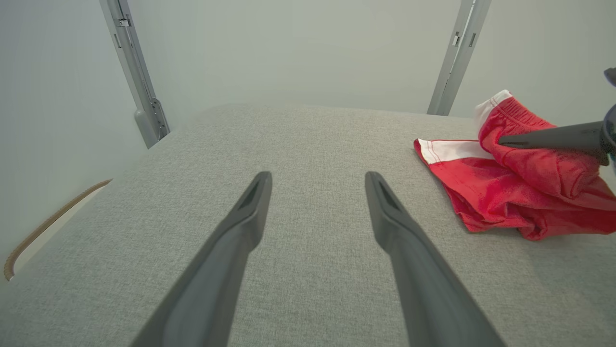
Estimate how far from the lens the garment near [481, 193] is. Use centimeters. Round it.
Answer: 24 cm
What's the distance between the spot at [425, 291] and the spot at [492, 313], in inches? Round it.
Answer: 7 in
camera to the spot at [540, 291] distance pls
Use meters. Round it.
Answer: 0.19 m
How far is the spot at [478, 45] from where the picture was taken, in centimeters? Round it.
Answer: 65 cm
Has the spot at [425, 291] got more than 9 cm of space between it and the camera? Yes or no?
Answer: no
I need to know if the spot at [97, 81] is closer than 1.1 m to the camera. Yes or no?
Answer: yes
